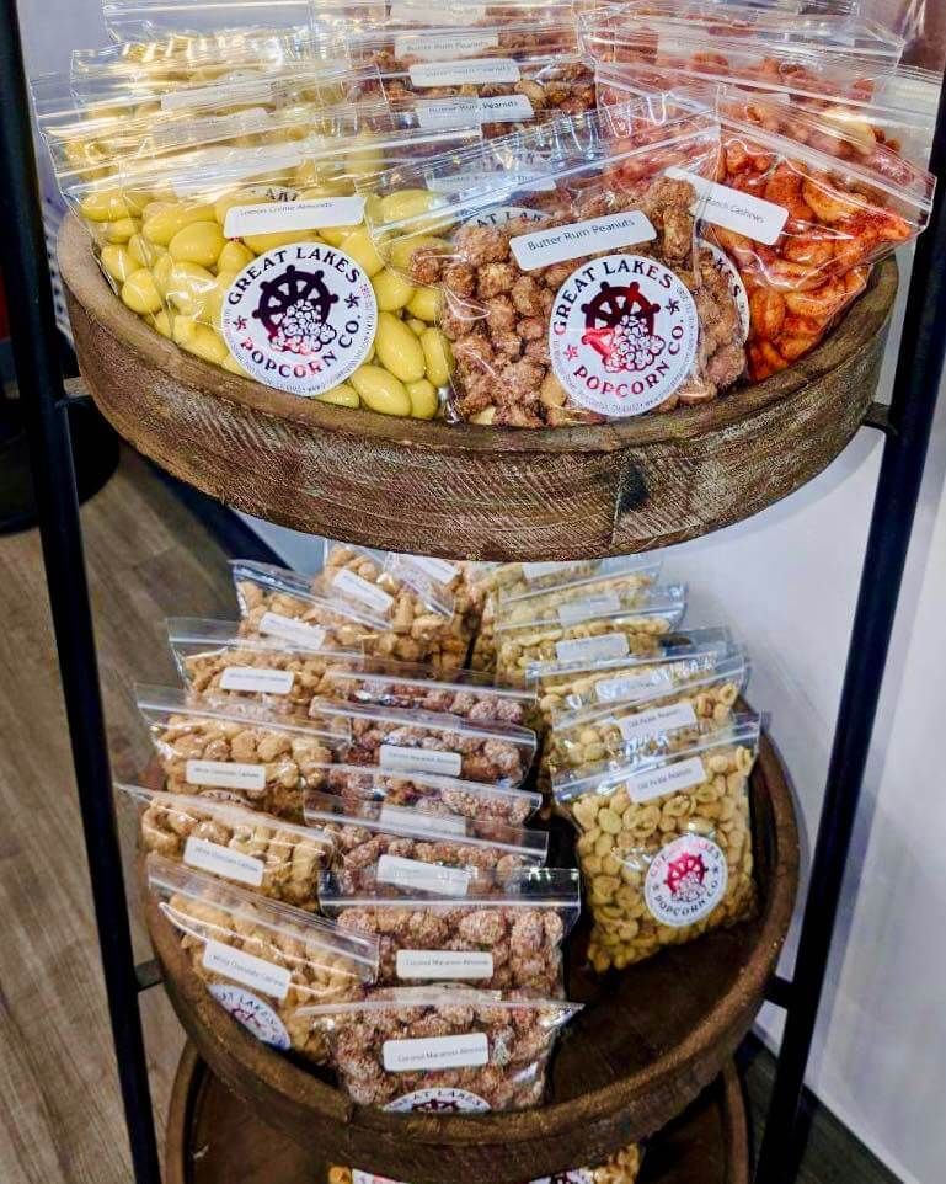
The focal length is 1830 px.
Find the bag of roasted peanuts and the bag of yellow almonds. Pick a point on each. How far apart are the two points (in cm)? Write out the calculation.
Bag of roasted peanuts: at (575, 267), depth ~ 80.3 cm
Bag of yellow almonds: at (290, 265), depth ~ 80.0 cm
Gap in the image plane ~ 12.4 cm
Depth gap = 80.3 - 80.0 = 0.3 cm
Distance = sqrt(gap in the image plane**2 + depth gap**2) = sqrt(12.4**2 + 0.3**2) = 12.4 cm
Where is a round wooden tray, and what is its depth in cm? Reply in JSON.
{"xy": [471, 458], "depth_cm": 76.1}
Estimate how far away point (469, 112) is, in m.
0.89
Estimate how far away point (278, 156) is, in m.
0.87
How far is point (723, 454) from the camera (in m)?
0.78
